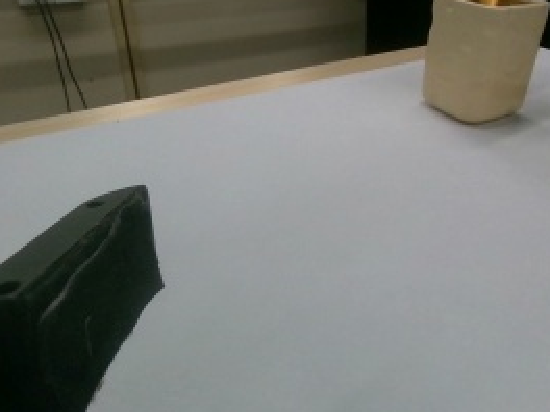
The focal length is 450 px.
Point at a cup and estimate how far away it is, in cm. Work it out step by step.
Position in the image: (484, 53)
Edges: (471, 124), (491, 7)
Size in pixels = √((491 − 471)² + (124 − 7)²) = 119 px
Physical size ≈ 10.4 cm
Depth = focal length × physical size ÷ size in pixels = 450 × 10.4 ÷ 119 = 39.3 cm
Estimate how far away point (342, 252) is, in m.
0.268
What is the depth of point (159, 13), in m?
1.425
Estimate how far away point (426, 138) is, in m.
0.402
